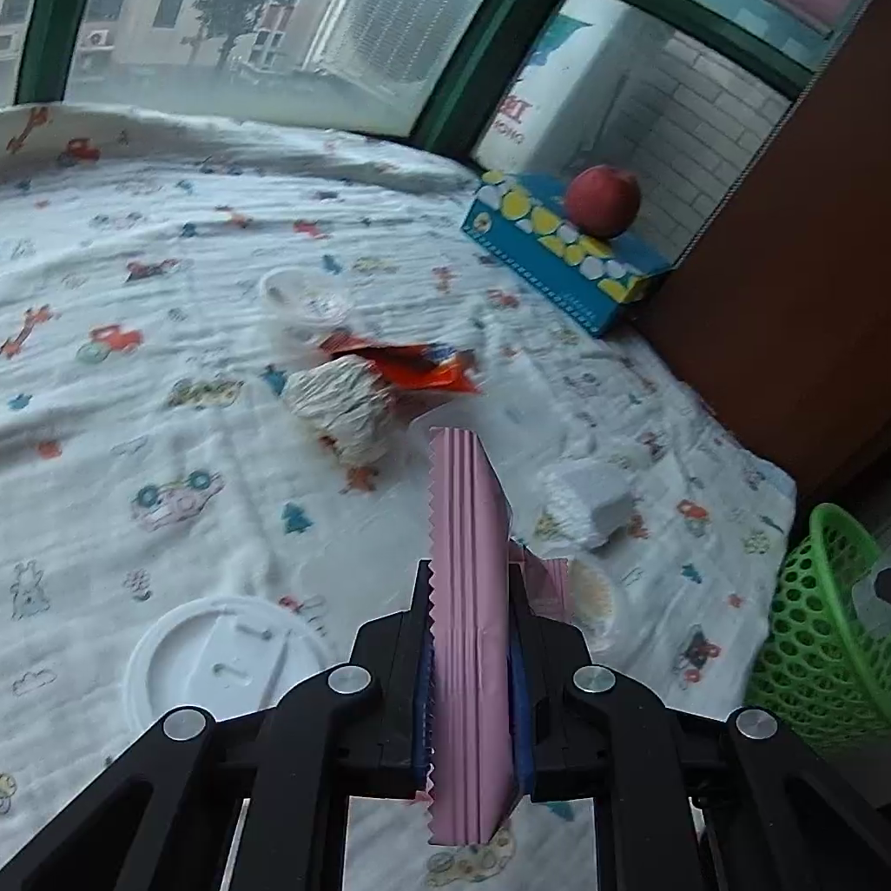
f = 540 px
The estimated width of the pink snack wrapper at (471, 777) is 1.4 cm.
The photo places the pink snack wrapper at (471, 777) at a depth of 7.9 cm.
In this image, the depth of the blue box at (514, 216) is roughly 56.9 cm.
